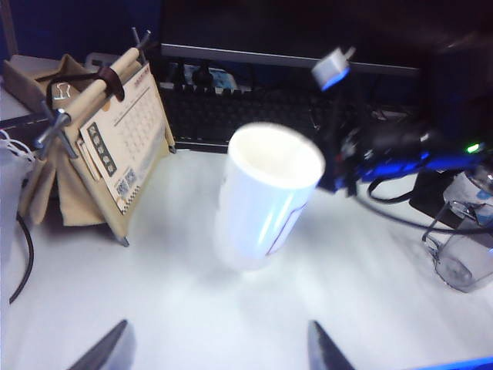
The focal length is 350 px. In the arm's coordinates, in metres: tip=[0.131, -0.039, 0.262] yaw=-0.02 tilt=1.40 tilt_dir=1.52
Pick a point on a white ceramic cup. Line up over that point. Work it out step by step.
White ceramic cup: pixel (266, 196)
Where the gripper would land: below the image
Gap right in the image ≈ 0.034 m
Gap up in the image ≈ 0.154 m
Image right, in the arm's axes = (cos(yaw), sin(yaw)) = (cos(-0.02), sin(-0.02)) = (1.000, -0.020)
Image up, in the arm's axes = (-sin(yaw), cos(yaw)) = (0.020, 1.000)
Move = gap right × image right + gap up × image up = 0.034 × (1.000, -0.020) + 0.154 × (0.020, 1.000) = (0.037, 0.153) m
New position = tip + move = (0.131, -0.039) + (0.037, 0.153) = (0.168, 0.114) m
Distance to move = √(0.037² + 0.153²) = 0.157 m
Lined up to begin with (within 0.02 m)? 0.157 ≥ 0.02, so no
